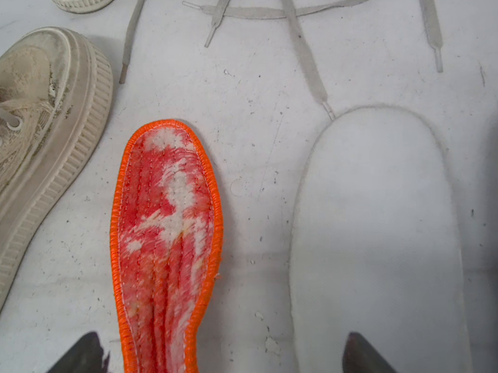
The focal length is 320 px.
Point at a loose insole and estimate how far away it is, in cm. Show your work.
Location: (169, 230)
Edge pixels: (113, 287), (213, 285)
Size in the image = √((213 − 113)² + (287 − 285)²) = 100 px
Actual size ≈ 5.9 cm
Depth = focal length × actual size ÷ size in the image = 320 × 5.9 ÷ 100 = 18.9 cm
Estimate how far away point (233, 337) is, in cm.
17.8
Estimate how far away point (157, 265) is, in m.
0.185
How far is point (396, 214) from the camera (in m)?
0.169
